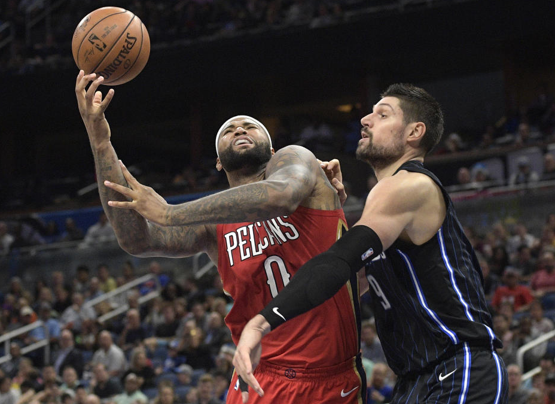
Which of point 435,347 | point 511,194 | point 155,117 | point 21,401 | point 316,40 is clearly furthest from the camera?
point 155,117

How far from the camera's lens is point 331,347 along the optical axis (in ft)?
12.2

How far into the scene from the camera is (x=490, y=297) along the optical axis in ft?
34.8

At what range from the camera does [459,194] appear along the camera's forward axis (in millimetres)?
13692

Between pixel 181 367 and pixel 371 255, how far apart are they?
8561 millimetres

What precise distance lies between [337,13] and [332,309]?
14148mm

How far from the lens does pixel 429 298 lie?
10.1 ft

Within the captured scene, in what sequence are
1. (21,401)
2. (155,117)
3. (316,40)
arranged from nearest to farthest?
1. (21,401)
2. (316,40)
3. (155,117)

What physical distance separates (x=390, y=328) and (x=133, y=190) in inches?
51.6

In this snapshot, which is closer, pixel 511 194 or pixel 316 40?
pixel 511 194

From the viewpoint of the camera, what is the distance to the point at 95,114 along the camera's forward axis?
3.82m

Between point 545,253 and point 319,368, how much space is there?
7.53 metres

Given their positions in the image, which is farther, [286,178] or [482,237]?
[482,237]

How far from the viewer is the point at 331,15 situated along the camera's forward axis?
1703 cm

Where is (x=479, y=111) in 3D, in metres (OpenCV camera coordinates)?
(5.25, -2.36, 19.35)

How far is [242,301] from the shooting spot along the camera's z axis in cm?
391

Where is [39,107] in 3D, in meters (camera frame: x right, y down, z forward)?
(-6.31, -2.51, 19.80)

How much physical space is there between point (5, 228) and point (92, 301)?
16.7 feet

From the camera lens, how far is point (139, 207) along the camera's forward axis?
330 centimetres

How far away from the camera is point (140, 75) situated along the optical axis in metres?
18.9

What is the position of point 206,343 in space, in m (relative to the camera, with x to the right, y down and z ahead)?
(-1.08, 2.13, 11.25)

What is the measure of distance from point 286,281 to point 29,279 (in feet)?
46.8

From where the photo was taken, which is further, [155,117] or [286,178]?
[155,117]
